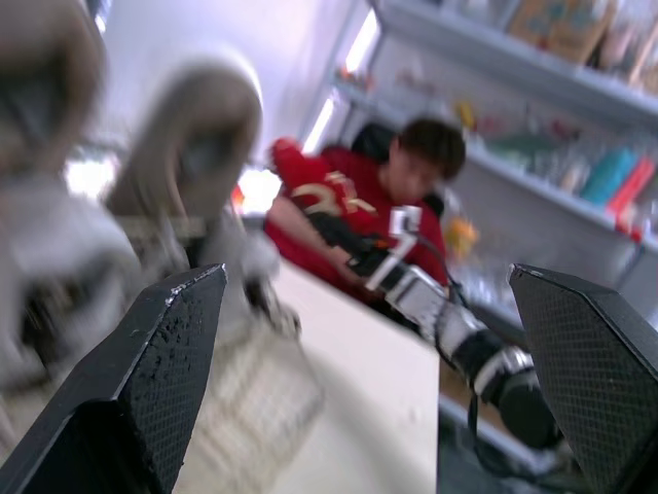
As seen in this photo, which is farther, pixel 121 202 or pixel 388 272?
pixel 388 272

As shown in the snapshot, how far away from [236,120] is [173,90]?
0.133ft

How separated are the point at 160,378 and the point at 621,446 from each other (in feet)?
0.246

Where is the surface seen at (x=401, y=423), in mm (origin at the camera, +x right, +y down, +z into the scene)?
(85, 219, 500)

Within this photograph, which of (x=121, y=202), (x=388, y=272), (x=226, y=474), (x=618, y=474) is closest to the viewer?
(x=618, y=474)

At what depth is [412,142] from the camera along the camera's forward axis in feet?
3.720

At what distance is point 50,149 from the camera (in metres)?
0.177

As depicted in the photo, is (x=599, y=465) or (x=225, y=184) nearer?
(x=599, y=465)

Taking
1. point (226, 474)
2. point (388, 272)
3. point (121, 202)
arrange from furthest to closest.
1. point (388, 272)
2. point (226, 474)
3. point (121, 202)

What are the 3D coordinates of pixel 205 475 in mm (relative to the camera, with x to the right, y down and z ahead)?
(-100, 179, 313)

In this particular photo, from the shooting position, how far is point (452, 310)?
448 millimetres

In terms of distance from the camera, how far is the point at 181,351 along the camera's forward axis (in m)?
0.074

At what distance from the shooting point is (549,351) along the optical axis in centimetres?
8.5

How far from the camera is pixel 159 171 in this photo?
229 millimetres

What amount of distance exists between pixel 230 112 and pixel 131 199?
75 millimetres

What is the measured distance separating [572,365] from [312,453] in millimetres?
365

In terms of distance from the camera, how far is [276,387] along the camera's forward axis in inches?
17.63

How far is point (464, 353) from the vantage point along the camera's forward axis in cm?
42.2

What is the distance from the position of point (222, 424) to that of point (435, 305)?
25.1 cm

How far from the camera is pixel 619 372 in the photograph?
64 millimetres

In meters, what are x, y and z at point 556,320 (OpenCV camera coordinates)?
(0.046, 0.015, 0.083)

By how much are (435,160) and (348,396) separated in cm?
79.5
